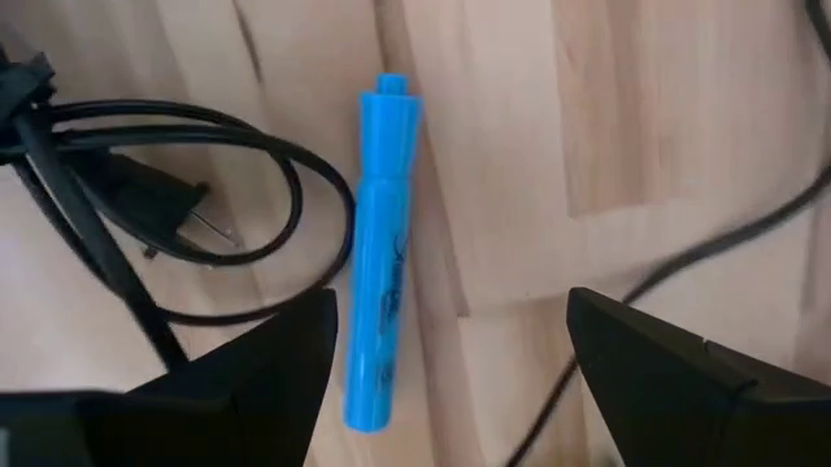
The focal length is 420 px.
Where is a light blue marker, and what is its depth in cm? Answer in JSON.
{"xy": [391, 109], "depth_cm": 11.8}
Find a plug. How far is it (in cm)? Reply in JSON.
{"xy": [153, 199], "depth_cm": 12.1}
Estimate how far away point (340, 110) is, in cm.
13.2
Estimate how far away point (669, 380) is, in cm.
7.1
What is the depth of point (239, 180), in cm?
13.4
